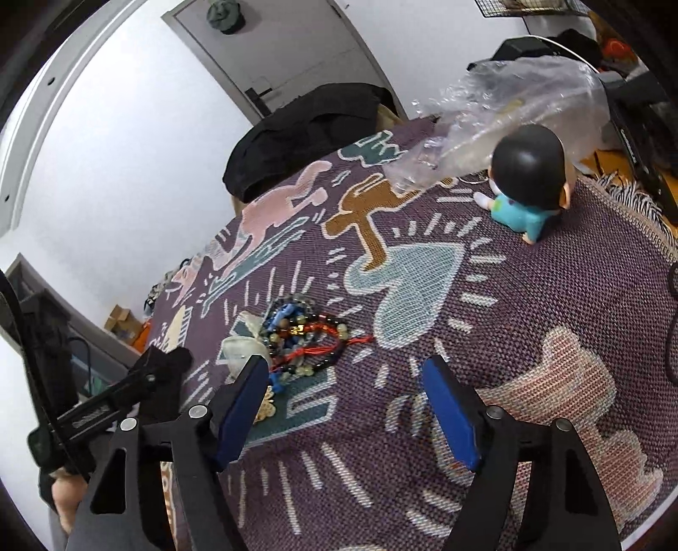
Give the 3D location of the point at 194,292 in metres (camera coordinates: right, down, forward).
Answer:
(-0.308, 0.002, 0.479)

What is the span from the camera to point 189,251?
1.768 meters

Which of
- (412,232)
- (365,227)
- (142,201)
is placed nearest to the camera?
(412,232)

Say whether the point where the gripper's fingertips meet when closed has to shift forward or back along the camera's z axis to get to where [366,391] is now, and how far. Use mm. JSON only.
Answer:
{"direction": "forward", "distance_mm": 42}

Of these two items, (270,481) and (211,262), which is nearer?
(270,481)

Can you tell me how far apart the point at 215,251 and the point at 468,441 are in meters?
0.561

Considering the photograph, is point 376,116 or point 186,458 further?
point 376,116

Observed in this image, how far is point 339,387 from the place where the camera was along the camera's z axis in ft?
0.607

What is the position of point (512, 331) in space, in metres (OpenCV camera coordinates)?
(0.105, 0.024, 0.136)

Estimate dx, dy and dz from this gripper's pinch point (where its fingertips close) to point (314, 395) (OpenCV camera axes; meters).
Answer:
(-0.023, 0.044, 0.062)

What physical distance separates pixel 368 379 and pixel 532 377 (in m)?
0.110

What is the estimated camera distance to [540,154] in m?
0.111

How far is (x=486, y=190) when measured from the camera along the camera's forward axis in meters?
0.225

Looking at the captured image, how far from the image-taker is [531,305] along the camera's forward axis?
13.8 cm

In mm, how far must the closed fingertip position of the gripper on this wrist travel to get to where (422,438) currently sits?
67

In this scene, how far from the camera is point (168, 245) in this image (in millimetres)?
1679

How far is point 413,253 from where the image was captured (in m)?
0.226

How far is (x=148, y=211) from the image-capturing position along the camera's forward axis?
1459mm

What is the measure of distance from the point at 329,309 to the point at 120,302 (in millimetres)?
2681

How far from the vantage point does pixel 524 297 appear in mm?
145

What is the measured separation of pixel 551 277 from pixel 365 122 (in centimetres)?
54.6

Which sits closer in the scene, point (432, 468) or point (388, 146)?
point (432, 468)

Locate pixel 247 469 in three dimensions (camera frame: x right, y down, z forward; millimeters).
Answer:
(-81, 150, 173)

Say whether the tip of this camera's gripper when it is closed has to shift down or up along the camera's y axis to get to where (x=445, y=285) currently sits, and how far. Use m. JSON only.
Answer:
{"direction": "up", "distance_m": 0.042}

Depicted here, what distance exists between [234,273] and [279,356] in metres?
0.245

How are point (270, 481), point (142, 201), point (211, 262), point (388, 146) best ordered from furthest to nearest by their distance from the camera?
point (142, 201) > point (211, 262) > point (388, 146) > point (270, 481)

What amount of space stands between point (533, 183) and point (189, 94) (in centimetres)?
182.4
